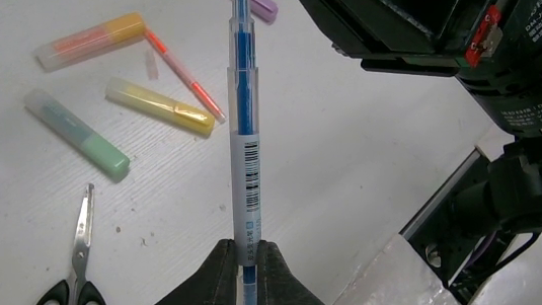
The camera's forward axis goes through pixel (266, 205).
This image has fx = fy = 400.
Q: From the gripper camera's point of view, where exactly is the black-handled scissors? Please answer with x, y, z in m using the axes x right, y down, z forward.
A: (-0.176, 0.053, 0.368)
